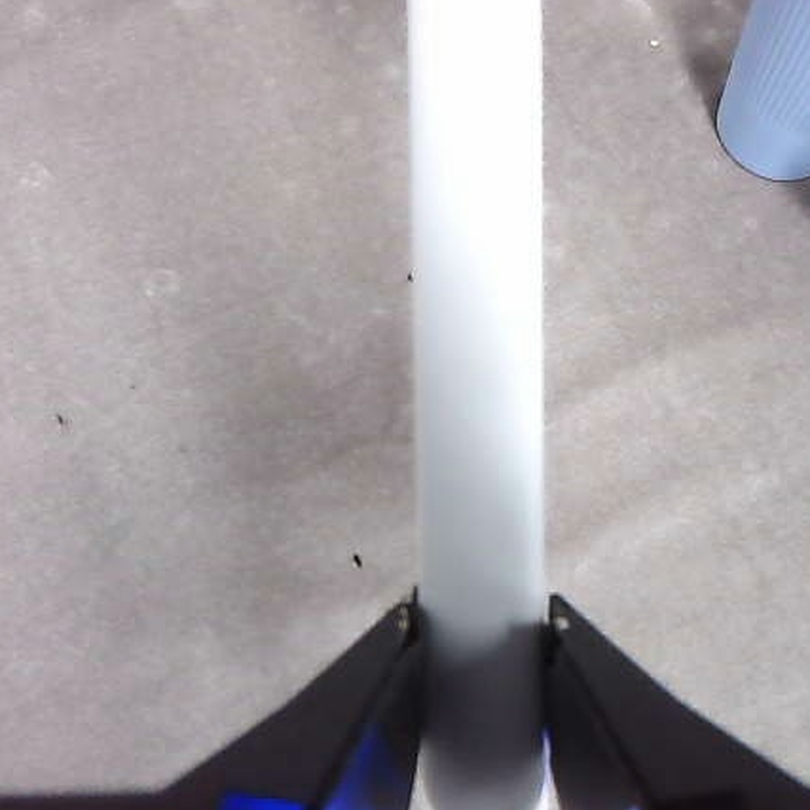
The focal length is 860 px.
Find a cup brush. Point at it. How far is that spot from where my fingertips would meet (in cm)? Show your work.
Where the fingertips would meet: at (489, 657), depth ≈ 12.3 cm
Cup brush: at (473, 317), depth ≈ 11.2 cm
Ahead = object depth - fingertip depth = 11.2 - 12.3 = -1.1 cm
Right of the fingertips ≈ -0.2 cm
Down from the fingertips ≈ -4.7 cm
Total distance = √(ahead² + right² + down²) = √((-1.1)² + (-0.2)² + (-4.7)²) = 4.8 cm
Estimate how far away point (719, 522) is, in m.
0.334
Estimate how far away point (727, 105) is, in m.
0.385
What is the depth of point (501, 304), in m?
0.112
